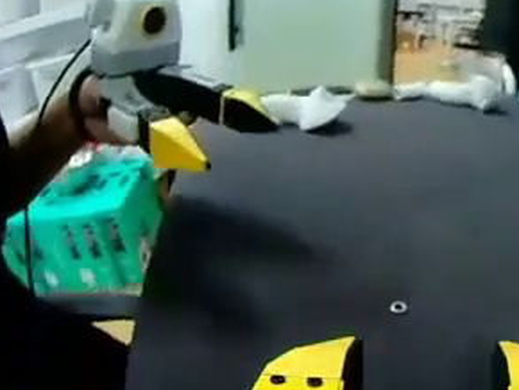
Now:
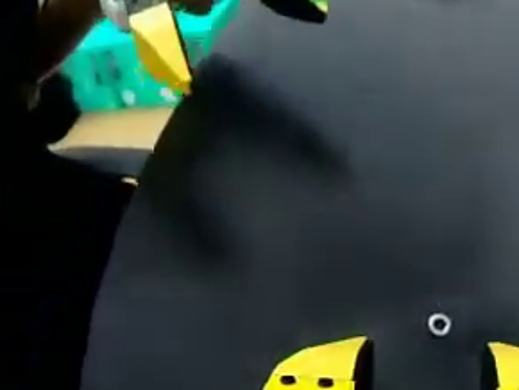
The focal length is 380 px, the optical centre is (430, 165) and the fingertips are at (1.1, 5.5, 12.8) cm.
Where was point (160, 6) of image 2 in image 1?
[168, 119]
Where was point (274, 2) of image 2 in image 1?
[239, 125]
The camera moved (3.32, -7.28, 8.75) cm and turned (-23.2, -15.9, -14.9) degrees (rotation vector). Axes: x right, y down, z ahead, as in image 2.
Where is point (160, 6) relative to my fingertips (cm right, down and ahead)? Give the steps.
Same point in image 1: (168, 119)
Lens distortion: too large to triangulate
Depth ≈ 13.6 cm
Right of the camera ≈ -12.9 cm
Down from the camera ≈ -7.7 cm
From the fingertips = (right, down, depth) - fingertips = (-12.9, -7.7, 13.6) - (1.1, 5.5, 12.8) = (-14.0, -13.2, 0.8) cm
If I closed now, would that point be between the fingertips? no
